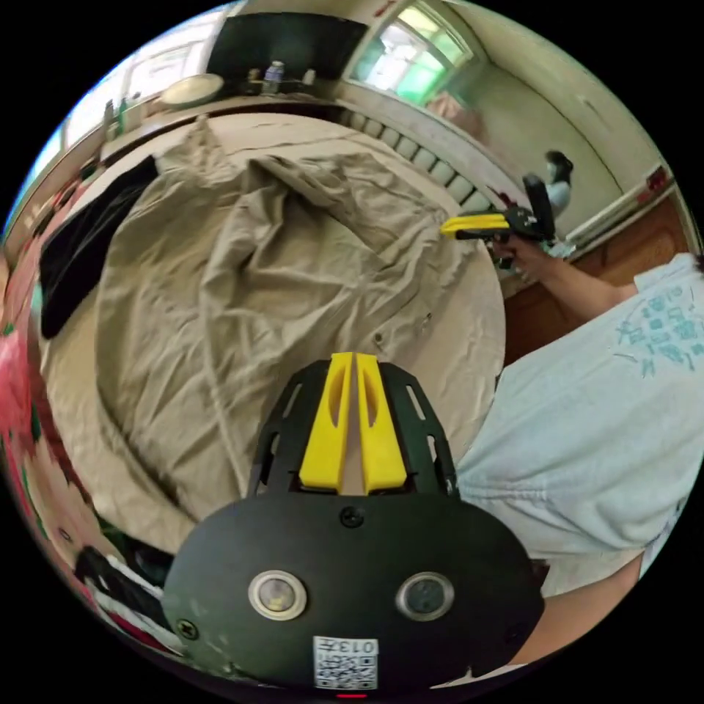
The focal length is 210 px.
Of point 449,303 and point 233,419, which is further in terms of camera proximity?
point 449,303

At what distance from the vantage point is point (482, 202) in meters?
0.867

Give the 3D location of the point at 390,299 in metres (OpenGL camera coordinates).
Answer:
(0.060, 0.098, -0.343)

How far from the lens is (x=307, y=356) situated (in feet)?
0.860

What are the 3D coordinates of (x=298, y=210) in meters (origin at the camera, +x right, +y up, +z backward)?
(-0.106, 0.270, -0.316)

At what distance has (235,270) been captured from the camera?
9.46 inches

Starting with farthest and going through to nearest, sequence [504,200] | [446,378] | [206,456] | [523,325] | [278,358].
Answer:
[523,325]
[504,200]
[446,378]
[278,358]
[206,456]

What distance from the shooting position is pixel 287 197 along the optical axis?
30.7 centimetres

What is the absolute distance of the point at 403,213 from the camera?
45.4 cm

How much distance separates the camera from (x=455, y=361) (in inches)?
14.35

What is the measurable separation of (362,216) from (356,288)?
20.2cm

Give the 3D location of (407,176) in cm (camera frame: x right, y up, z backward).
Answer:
(19.3, 67.3, -58.1)

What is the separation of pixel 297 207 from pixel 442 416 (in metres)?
0.451

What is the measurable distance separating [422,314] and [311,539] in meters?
0.373

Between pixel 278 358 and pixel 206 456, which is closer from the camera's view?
pixel 206 456

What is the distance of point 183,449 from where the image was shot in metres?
0.163

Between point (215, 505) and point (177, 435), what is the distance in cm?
8.9

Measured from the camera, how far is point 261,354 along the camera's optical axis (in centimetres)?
23.5

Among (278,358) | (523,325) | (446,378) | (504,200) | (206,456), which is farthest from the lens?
(523,325)

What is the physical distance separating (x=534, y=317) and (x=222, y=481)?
5.857 feet

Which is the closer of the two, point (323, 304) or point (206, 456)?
point (206, 456)

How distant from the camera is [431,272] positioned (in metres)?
0.416

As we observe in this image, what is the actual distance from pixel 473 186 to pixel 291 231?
1.236 metres
